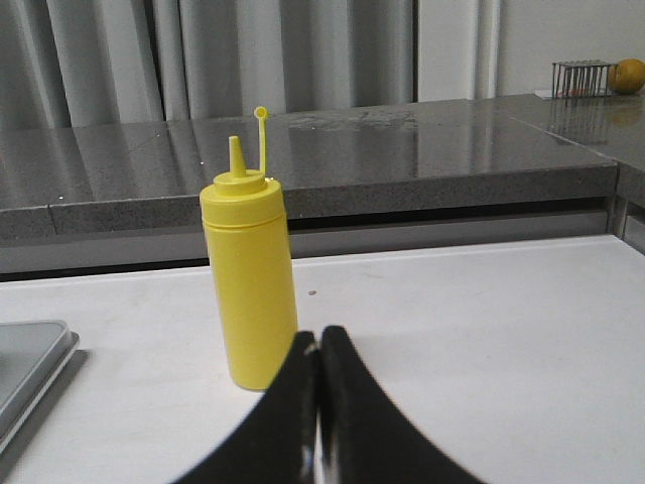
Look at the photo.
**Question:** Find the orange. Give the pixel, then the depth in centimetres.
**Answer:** (627, 76), 99.0 centimetres

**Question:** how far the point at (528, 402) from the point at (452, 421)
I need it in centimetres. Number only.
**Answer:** 6.1

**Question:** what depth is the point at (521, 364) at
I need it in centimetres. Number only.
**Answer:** 40.8

